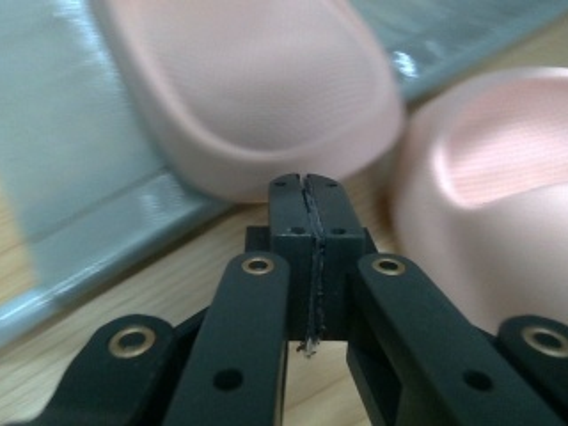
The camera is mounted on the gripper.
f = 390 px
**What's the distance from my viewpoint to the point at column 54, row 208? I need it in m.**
0.141 m

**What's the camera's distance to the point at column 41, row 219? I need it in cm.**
13.9 cm

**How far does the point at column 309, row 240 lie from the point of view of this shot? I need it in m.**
0.079 m

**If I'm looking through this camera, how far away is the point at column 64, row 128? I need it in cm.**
15.7 cm

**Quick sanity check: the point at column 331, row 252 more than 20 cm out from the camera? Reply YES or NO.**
NO

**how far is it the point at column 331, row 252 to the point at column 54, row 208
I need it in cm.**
11.4 cm

